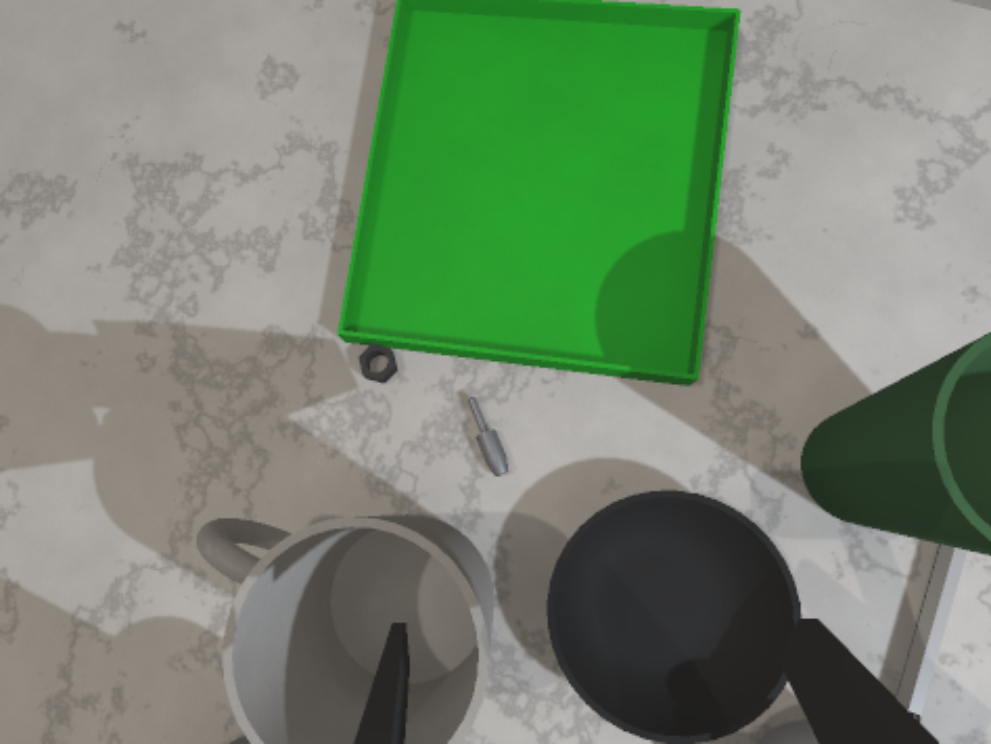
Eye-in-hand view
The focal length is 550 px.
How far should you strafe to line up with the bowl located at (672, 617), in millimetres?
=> Probably 64 millimetres right.
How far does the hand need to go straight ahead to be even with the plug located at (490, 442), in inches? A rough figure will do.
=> Around 5 inches forward.
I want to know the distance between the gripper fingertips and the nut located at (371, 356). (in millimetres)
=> It measures 185 millimetres.
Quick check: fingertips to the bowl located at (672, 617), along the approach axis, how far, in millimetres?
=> About 85 millimetres, forward only.
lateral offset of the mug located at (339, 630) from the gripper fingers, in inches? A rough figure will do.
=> Estimate: 3 inches left.
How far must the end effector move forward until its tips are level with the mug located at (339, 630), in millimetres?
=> Still 90 millimetres.
